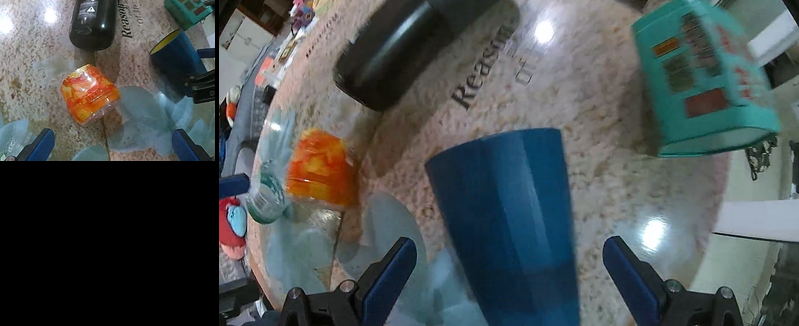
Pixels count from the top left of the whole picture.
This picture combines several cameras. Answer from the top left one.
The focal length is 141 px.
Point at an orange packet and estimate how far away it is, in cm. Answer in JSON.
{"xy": [90, 94], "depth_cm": 15.0}
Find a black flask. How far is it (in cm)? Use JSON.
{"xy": [95, 9], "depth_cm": 16.5}
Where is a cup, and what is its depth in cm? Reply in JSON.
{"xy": [175, 62], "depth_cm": 20.6}
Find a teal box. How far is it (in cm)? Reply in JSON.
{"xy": [186, 3], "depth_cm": 23.2}
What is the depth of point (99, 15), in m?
0.168
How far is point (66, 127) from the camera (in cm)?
19.6
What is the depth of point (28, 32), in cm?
20.2
